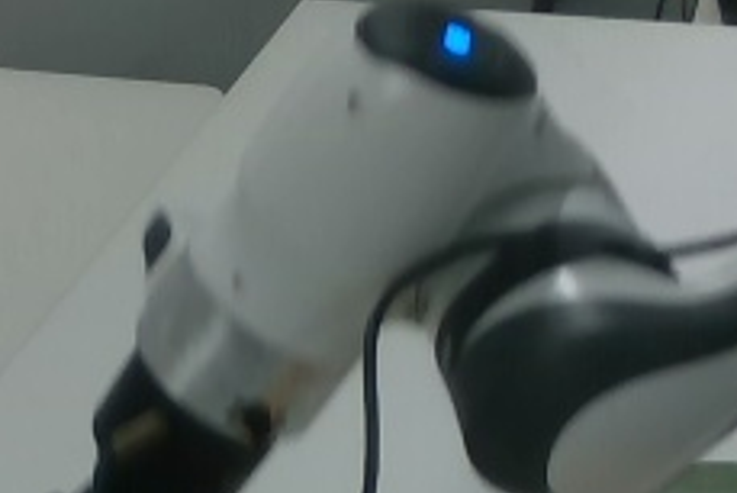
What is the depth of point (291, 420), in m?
0.804
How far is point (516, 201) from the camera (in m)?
0.767
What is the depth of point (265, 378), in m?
0.781
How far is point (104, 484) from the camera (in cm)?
83.9
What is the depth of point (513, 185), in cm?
77.0
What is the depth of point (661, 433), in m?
0.726
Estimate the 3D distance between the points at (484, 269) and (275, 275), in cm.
8.1
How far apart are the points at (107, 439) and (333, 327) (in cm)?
11.9
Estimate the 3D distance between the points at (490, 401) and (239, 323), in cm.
10.4
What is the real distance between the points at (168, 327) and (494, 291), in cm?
13.2
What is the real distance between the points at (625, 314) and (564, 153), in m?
0.083
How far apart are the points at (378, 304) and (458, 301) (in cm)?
3.1
